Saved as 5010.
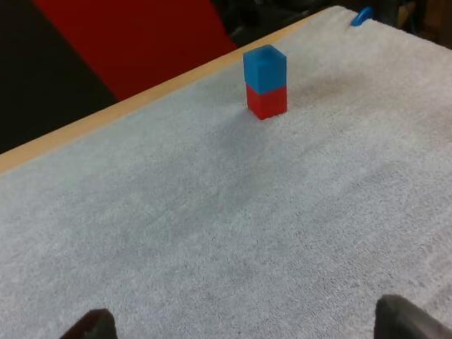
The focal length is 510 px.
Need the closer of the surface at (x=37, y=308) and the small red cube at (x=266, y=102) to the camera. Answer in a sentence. The surface at (x=37, y=308) is the nearer one.
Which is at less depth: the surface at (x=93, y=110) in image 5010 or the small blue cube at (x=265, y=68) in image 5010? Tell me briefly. Looks like the small blue cube at (x=265, y=68) in image 5010.
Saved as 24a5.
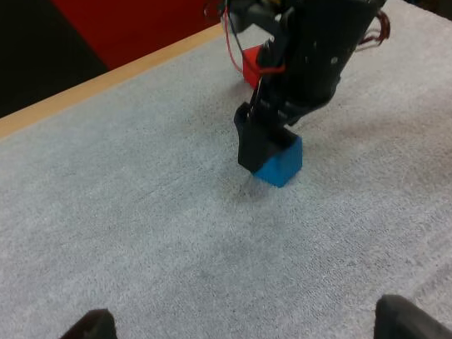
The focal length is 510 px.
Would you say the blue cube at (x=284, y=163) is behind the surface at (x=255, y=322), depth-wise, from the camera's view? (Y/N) Y
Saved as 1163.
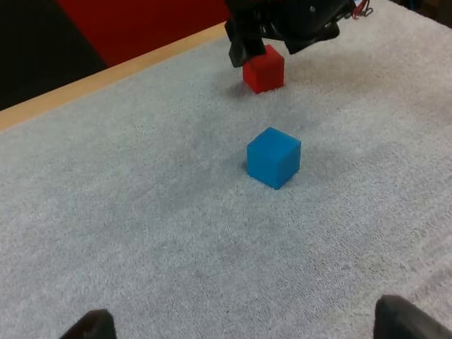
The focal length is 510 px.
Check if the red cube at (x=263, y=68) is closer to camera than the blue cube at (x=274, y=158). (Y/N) N
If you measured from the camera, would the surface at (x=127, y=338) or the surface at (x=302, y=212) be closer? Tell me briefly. the surface at (x=127, y=338)
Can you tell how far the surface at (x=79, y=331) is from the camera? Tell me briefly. Estimated at 8.9 centimetres.
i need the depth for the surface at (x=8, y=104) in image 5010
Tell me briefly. Approximately 89.0 centimetres.
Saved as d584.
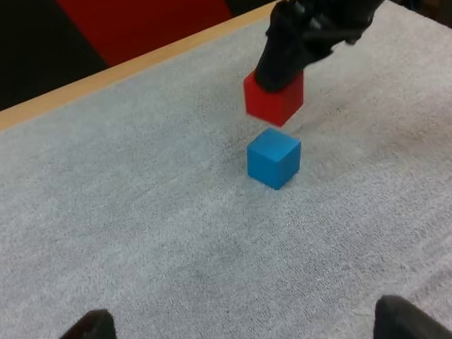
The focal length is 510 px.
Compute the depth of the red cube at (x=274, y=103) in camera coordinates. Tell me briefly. Somewhere near 43.2 centimetres.
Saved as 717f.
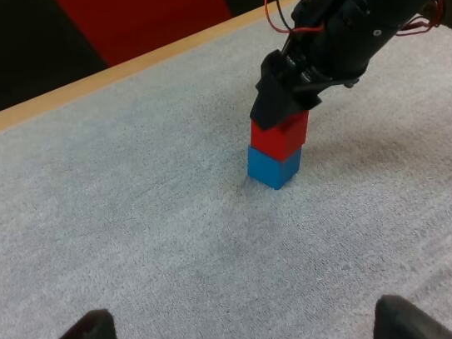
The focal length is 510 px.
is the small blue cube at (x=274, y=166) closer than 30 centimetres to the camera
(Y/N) N
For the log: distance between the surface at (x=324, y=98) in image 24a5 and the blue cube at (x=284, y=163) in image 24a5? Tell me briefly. 9.9 centimetres
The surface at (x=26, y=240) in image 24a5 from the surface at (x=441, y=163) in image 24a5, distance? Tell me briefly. Around 40.5 centimetres, point to point.
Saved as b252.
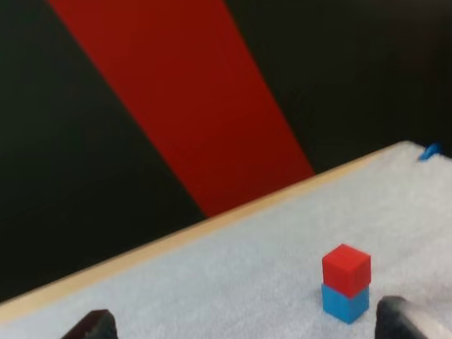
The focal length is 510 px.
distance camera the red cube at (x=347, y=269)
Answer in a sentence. I'd say 52.8 centimetres.
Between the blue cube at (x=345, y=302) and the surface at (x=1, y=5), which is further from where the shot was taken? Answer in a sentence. The more distant is the surface at (x=1, y=5).
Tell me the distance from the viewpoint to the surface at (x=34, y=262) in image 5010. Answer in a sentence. It's 49.2 centimetres away.
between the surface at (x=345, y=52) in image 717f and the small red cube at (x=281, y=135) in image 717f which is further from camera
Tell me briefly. Farther: the small red cube at (x=281, y=135) in image 717f
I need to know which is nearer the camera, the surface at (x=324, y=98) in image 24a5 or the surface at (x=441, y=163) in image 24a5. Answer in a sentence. The surface at (x=324, y=98) in image 24a5 is in front.
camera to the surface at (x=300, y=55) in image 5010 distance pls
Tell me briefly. About 74.7 centimetres.
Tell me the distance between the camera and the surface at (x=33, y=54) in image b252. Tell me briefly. Approximately 86.6 centimetres.
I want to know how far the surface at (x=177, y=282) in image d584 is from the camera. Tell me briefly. 42.6 centimetres.
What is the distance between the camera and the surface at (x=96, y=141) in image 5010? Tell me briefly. 63.9 centimetres or so.
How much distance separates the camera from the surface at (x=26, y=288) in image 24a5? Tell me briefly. Estimated at 43.6 centimetres.
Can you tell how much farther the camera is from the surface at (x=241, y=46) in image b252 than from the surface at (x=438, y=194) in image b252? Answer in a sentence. The gap is 26.1 centimetres.
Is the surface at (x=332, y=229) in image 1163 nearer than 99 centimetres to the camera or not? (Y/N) Y
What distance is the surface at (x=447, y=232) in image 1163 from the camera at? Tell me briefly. Looks like 44.6 centimetres.
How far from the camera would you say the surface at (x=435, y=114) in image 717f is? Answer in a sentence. It's about 56.7 centimetres away.
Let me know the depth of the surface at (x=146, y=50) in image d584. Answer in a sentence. I'd say 103.3 centimetres.
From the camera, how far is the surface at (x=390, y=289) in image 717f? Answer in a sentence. The depth is 40.7 centimetres.
